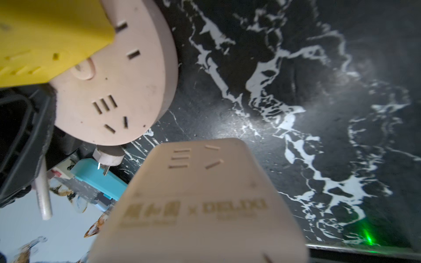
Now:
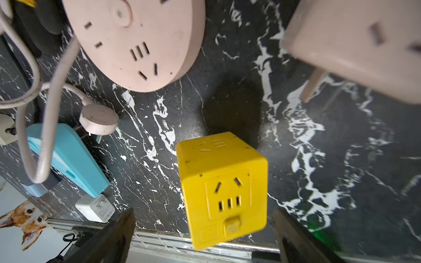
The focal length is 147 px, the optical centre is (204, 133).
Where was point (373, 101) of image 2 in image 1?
[354, 59]
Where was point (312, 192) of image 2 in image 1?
[324, 182]
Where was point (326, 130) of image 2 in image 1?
[308, 110]
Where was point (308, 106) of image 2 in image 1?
[273, 89]
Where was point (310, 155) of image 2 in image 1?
[302, 142]
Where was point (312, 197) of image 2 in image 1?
[326, 187]
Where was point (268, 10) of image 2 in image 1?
[185, 6]
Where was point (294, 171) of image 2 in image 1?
[291, 162]
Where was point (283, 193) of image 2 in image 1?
[291, 187]
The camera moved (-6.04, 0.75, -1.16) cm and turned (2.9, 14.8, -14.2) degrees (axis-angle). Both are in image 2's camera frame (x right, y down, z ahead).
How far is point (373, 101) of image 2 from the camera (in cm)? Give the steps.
Same point in image 1: (354, 59)
Lens distortion: small, but non-square pixels can throw off triangulation
Depth ≈ 10.6 cm
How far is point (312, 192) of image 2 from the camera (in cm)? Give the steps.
Same point in image 1: (324, 182)
Lens distortion: small
Corrected for the turn = (324, 182) rotated by (-2.9, -14.8, 14.2) degrees = (259, 203)
Parallax in x = 259 - 312 = -53 px
Pixels from centre = 259 - 204 = 55 px
Depth = (focal length × move right - pixels from centre × move ahead) / parallax = (147 × (-6.04) - 55 × (-1.16)) / (-53) = (-887.88 - (-63.8)) / (-53) = -824.08 / (-53) = 15.5 cm
